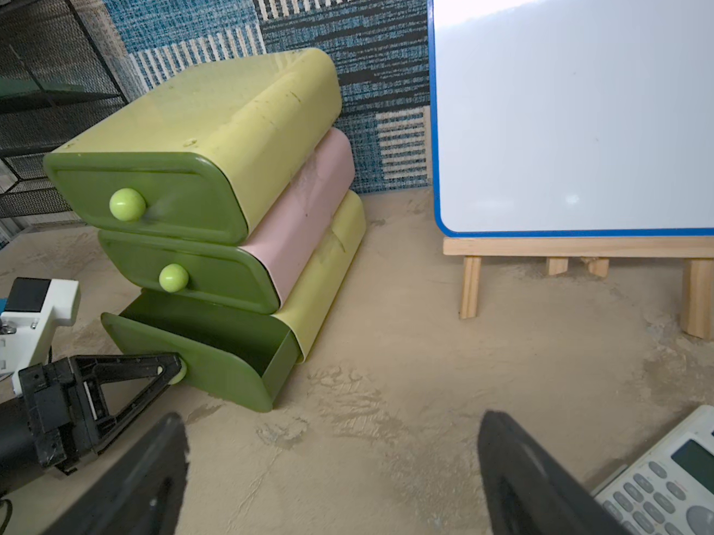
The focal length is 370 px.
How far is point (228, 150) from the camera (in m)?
0.248
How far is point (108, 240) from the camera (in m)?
0.351
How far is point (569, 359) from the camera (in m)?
0.319
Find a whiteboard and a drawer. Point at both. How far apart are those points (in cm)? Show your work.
Whiteboard: at (646, 51), depth ~ 26.6 cm
Drawer: at (185, 165), depth ~ 24.3 cm
Gap in the image plane ~ 33.5 cm
Depth gap = 26.6 - 24.3 = 2.3 cm
Straight-line distance = sqrt(gap in the image plane**2 + depth gap**2) = sqrt(33.5**2 + 2.3**2) = 33.6 cm
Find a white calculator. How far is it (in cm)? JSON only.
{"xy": [712, 496], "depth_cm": 22.4}
